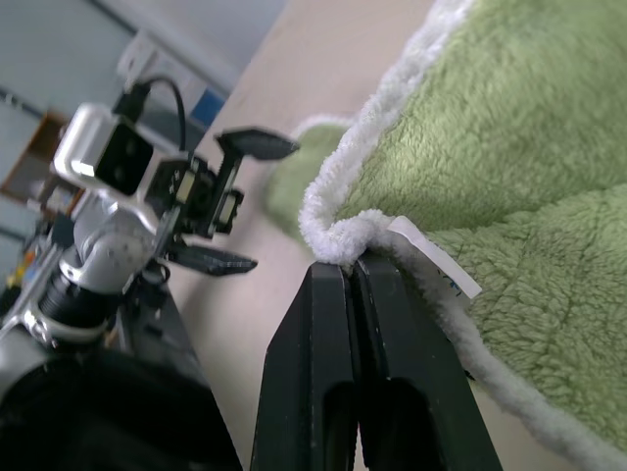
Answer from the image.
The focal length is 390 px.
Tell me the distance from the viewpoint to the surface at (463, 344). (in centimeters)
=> 7.8 cm.
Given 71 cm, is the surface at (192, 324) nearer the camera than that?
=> Yes.
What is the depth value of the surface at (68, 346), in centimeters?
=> 34.7 cm.
